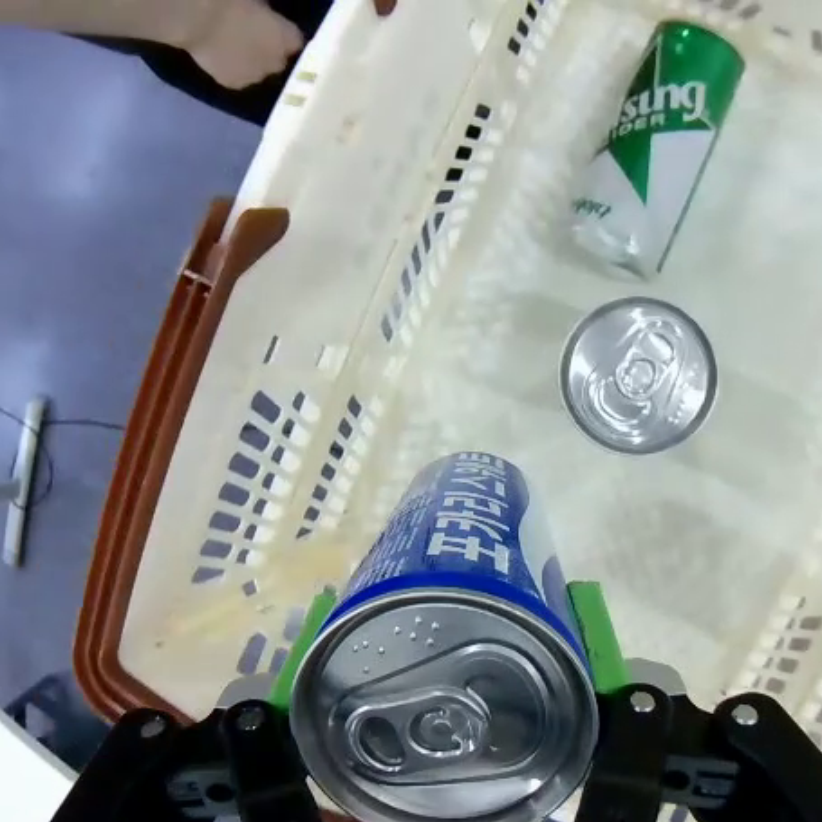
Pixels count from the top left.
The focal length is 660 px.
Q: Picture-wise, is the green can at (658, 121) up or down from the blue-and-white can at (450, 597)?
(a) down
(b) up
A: b
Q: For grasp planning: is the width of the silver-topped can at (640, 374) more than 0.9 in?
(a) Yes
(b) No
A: a
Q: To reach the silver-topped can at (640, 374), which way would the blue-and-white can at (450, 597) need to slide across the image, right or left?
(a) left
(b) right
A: b
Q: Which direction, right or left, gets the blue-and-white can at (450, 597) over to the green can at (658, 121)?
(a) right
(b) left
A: a
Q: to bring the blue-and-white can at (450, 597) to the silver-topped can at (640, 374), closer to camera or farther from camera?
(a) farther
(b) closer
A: a
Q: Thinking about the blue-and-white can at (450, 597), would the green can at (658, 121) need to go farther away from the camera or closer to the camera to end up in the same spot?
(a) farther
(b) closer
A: b
